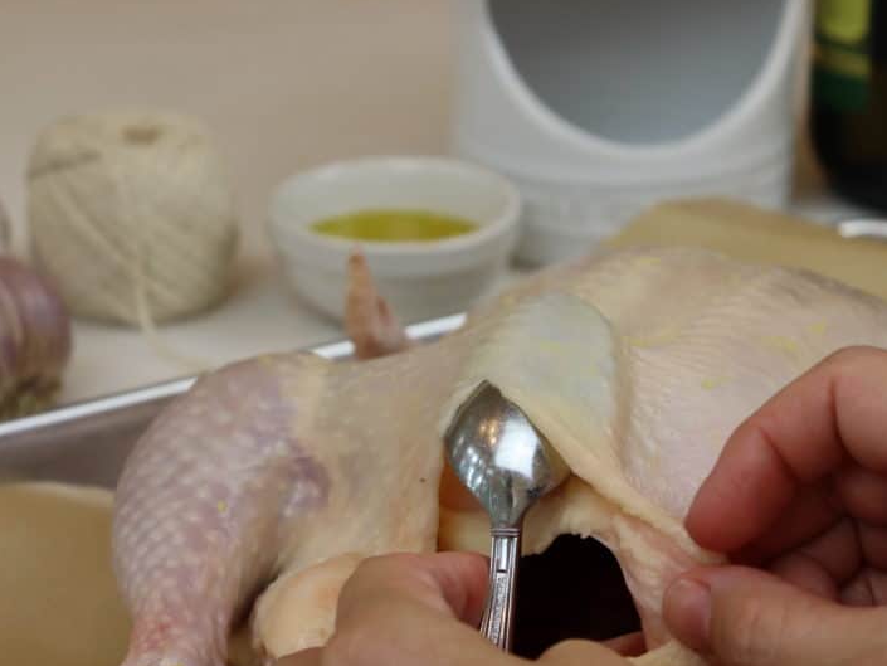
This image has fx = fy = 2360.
### Tell me if the ball of kitchen twine is wider than 0.06 m.
yes

### how far away is the ball of kitchen twine from the camera in this shot
(in meters) Leave out the unit.
0.831

### What's the distance to the metal spoon from the camera position (meters)? Leave out the unit.
0.579

